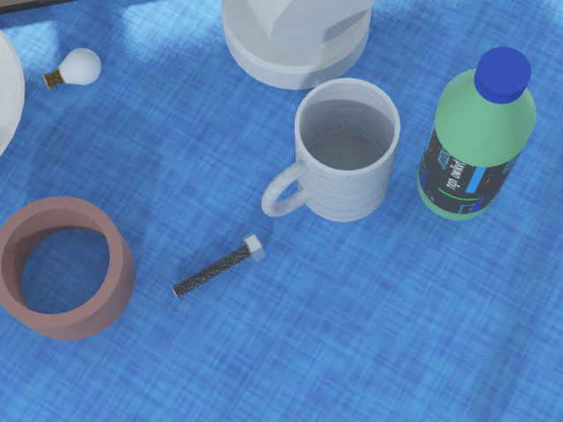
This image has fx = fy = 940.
What's the depth to the mug at (342,141)? I need it in centimetres.

71.4 centimetres.

Guess how far the bulb at (76,69) is from the lens. I need it in centimetres.

71.7 centimetres.

Depth reading at the bolt at (223,265)? I need it in centimetres.

67.6 centimetres.

What's the distance to the surface at (13,280) from the camera position? I need it in centimetres.

67.1 centimetres.

